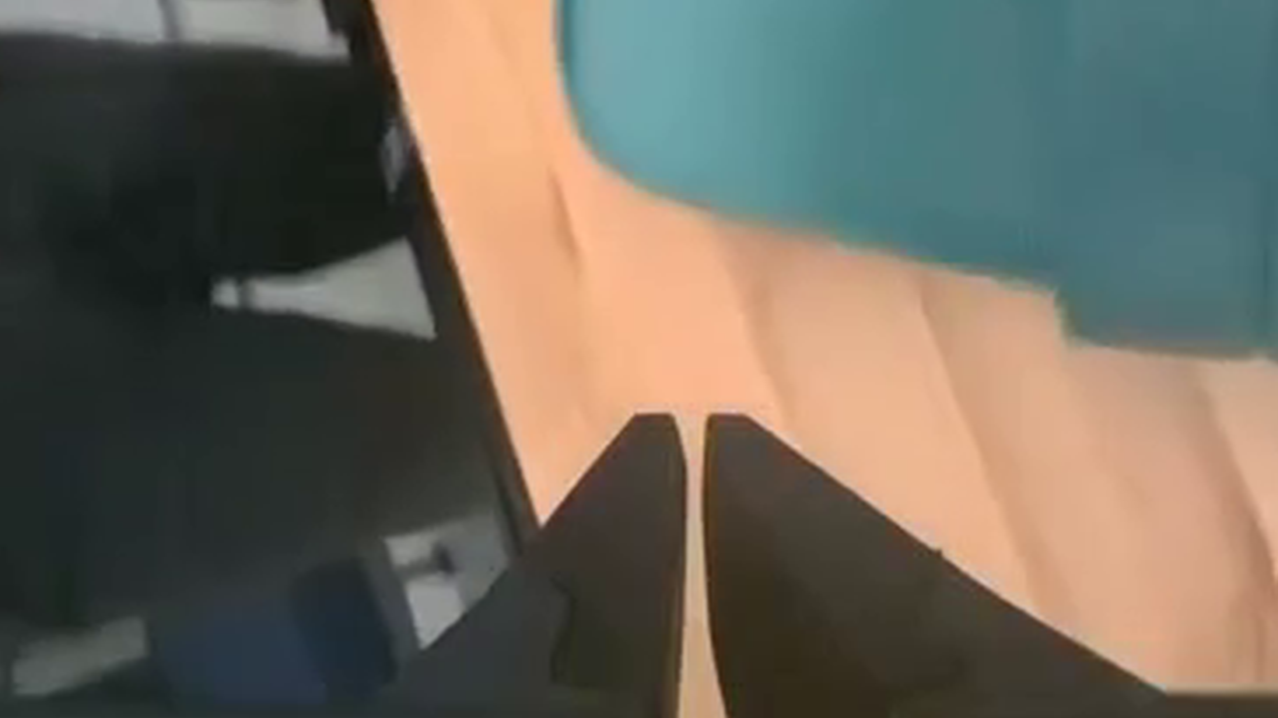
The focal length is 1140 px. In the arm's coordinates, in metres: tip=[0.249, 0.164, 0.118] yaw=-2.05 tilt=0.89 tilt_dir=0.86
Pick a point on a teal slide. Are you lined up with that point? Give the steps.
Teal slide: pixel (1185, 8)
Where the gripper would land if lowered vertically: (1077, 333)
Offset right in the picture ~ 0.013 m
Offset up in the picture ~ 0.043 m
Picture right, in the arm's axes = (cos(yaw), sin(yaw)) = (cos(-2.05), sin(-2.05)) = (-0.461, -0.887)
Picture up, in the arm's axes = (-sin(yaw), cos(yaw)) = (0.887, -0.461)
Move = offset right * picture right + offset up * picture up = 0.013 * (-0.461, -0.887) + 0.043 * (0.887, -0.461) = (0.032, -0.031) m
Target = tip + move = (0.249, 0.164) + (0.032, -0.031) = (0.281, 0.133) m
Length of the move = sqrt(0.032**2 + (-0.031)**2) = 0.045 m
Lined up (within 0.02 m)? 0.045 >= 0.02, so no
